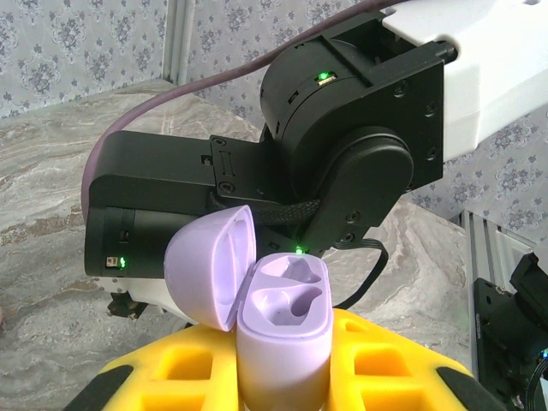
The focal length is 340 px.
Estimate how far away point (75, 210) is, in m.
0.397
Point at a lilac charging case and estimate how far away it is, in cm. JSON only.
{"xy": [276, 297], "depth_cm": 7.3}
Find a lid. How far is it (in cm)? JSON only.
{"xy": [210, 259], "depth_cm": 6.8}
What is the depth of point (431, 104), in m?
0.123
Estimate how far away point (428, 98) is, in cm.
12.0
